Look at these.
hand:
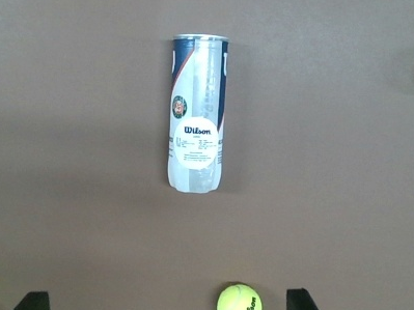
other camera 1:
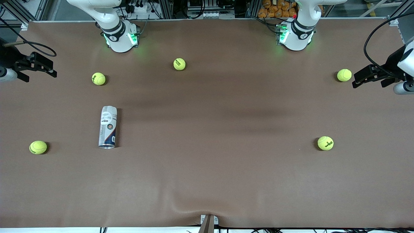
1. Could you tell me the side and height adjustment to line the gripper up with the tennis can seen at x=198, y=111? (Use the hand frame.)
Shift 0.019m right and 0.068m up.
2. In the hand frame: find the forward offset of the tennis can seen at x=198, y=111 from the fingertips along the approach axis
0.367m ahead.
